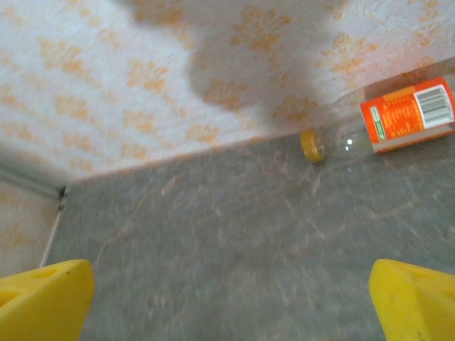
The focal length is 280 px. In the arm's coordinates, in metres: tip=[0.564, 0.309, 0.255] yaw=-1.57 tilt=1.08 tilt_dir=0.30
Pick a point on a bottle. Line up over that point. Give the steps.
Bottle: at (411, 115)
Going straight down, the gripper lands at: (348, 314)
Offset right in the image ≈ 0.103 m
Offset up in the image ≈ 0.165 m
Image right, in the arm's axes = (cos(yaw), sin(yaw)) = (cos(-1.57), sin(-1.57)) = (0.001, -1.000)
Image up, in the arm's axes = (-sin(yaw), cos(yaw)) = (1.000, 0.001)
Move = offset right · image right + offset up · image up = 0.103 · (0.001, -1.000) + 0.165 · (1.000, 0.001) = (0.165, -0.103) m
Goal = tip + move = (0.564, 0.309) + (0.165, -0.103) = (0.729, 0.206) m
Length of the move = √(0.165² + (-0.103)²) = 0.195 m
Lined up to begin with (within 0.02 m)? 0.195 ≥ 0.02, so no
